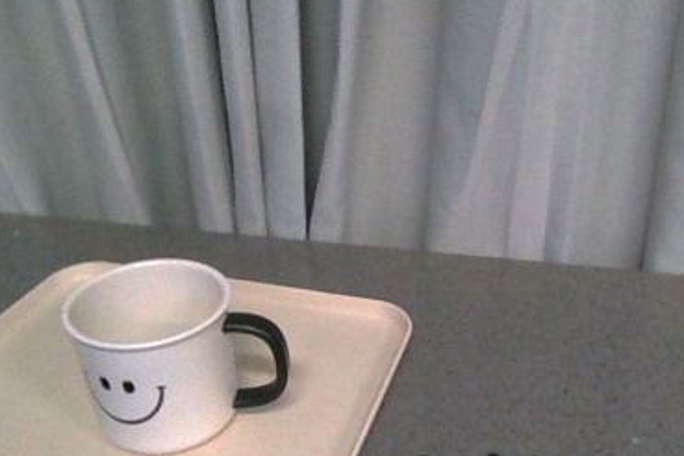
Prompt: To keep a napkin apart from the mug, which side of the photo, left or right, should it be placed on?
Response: right

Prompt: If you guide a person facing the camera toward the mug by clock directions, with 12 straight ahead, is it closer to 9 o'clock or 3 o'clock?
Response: 3 o'clock

